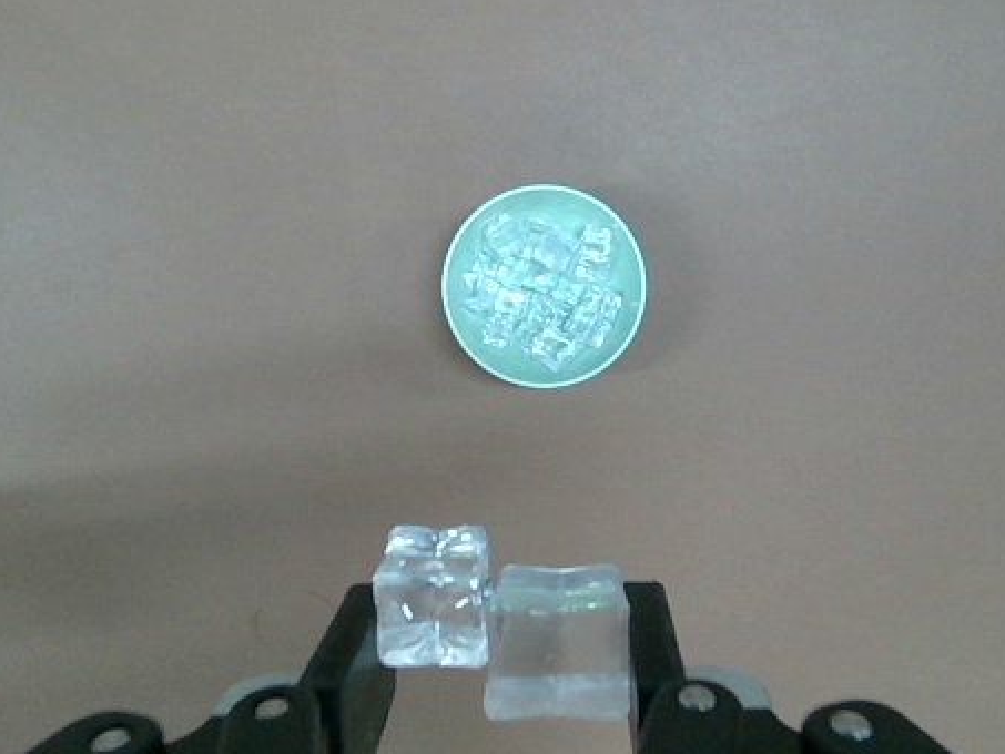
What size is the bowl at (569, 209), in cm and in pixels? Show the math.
Physical span ≈ 13.5 cm
Opposite edges: (442, 286), (644, 286)
Apparent span = 644 - 442 = 202 px
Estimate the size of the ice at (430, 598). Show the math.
Physical span ≈ 2.3 cm
Opposite edges: (430, 528), (430, 664)
Apparent span = 664 - 528 = 136 px
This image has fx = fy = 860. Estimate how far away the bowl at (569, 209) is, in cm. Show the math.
Distance from the camera = focal length * physical span / apparent span = 860 * 13.5 / 202 = 57.5 cm
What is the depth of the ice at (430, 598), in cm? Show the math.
Distance from the camera = focal length * physical span / apparent span = 860 * 2.3 / 136 = 14.5 cm
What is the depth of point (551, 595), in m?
0.150
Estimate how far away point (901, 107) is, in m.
0.594
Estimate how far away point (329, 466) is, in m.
0.631
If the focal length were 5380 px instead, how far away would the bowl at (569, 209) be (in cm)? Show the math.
Distance from the camera = focal length * physical span / apparent span = 5380 * 13.5 / 202 = 359.6 cm
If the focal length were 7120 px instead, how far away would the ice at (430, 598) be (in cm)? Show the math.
Distance from the camera = focal length * physical span / apparent span = 7120 * 2.3 / 136 = 120.4 cm
